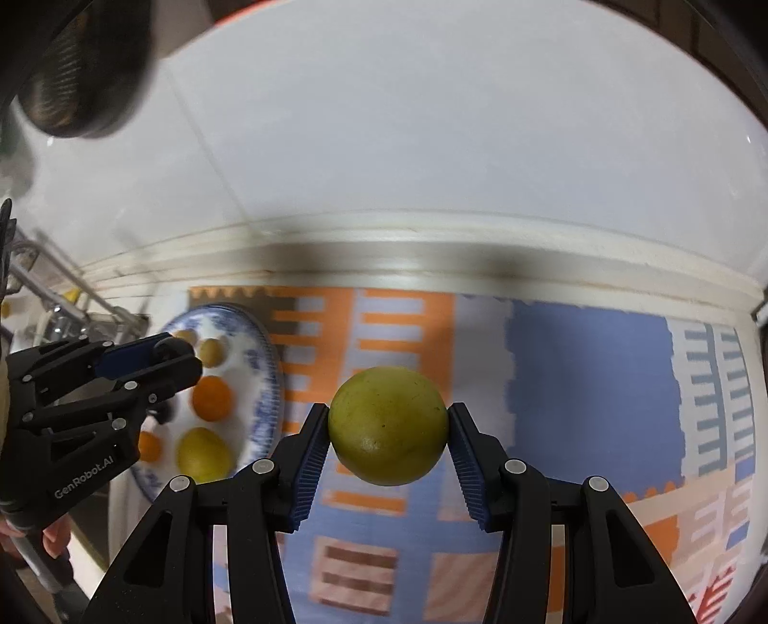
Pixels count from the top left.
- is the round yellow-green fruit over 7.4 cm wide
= No
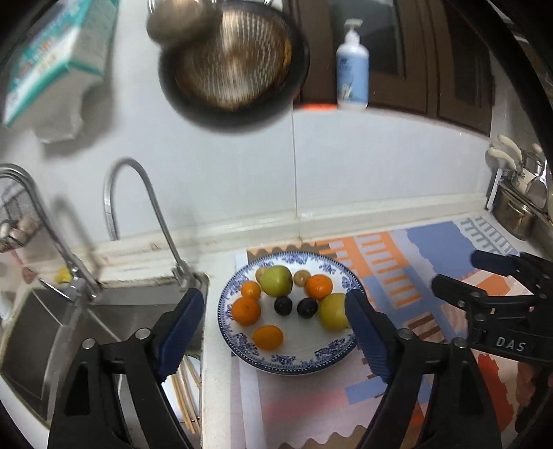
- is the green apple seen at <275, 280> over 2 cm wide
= Yes
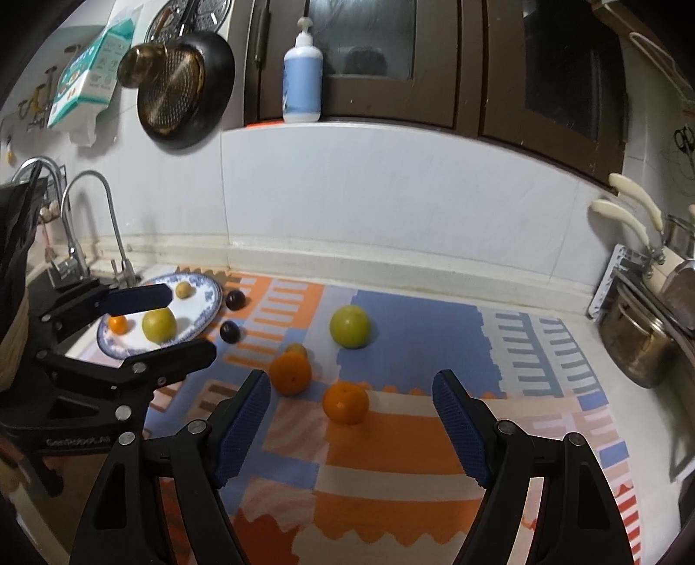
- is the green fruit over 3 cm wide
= Yes
